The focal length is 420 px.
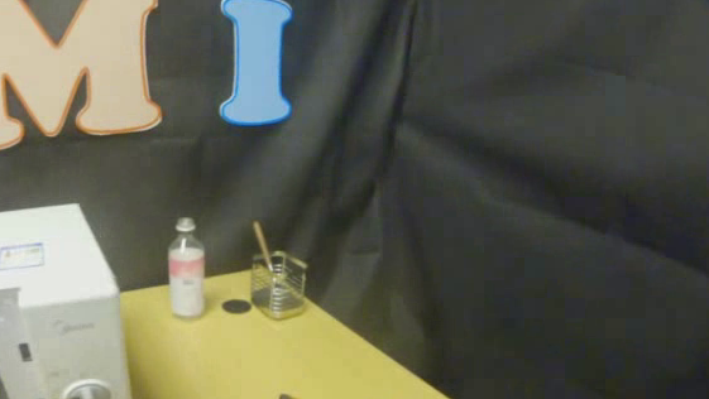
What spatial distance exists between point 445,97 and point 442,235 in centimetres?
36.9

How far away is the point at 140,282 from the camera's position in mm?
695

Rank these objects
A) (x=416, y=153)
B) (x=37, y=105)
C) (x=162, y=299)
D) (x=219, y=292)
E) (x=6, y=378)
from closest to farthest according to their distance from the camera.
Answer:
(x=6, y=378), (x=37, y=105), (x=162, y=299), (x=219, y=292), (x=416, y=153)

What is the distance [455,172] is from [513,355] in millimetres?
503

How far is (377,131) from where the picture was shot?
98.9cm

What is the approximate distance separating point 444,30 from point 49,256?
3.276 ft

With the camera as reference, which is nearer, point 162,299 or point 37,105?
point 37,105

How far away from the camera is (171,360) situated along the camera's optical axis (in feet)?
1.657

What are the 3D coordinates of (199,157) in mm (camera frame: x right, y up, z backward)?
(-284, 93, -712)

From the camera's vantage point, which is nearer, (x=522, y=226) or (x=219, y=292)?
(x=219, y=292)

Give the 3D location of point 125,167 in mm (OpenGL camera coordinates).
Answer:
(-392, 72, -623)

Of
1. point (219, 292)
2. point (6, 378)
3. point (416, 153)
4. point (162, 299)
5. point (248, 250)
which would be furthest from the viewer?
point (416, 153)

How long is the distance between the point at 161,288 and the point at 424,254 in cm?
65.2

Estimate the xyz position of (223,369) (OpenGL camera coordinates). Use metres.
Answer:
(-0.173, -0.279, -0.514)

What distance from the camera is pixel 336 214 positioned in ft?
3.229

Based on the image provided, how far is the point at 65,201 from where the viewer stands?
561 millimetres

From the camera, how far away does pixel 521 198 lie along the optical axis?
860mm

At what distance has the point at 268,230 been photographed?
853mm

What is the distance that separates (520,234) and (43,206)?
0.964 metres

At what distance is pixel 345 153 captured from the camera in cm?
95.9

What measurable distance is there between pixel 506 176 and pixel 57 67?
0.914m

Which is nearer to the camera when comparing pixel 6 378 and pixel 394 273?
pixel 6 378

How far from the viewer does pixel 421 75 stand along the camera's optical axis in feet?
3.257
